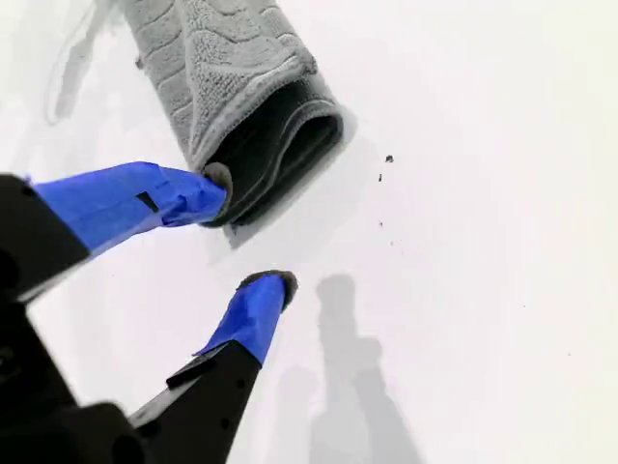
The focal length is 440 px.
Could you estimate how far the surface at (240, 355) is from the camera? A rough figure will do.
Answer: Its depth is about 10 cm.
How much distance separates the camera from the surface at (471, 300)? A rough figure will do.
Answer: Estimated at 15 cm.
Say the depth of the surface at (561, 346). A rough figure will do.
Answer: Its depth is about 14 cm.
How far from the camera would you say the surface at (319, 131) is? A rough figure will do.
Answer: 20 cm, roughly.
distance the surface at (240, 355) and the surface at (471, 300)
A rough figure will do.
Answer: They're about 9 cm apart.
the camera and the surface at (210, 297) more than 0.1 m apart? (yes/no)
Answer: yes
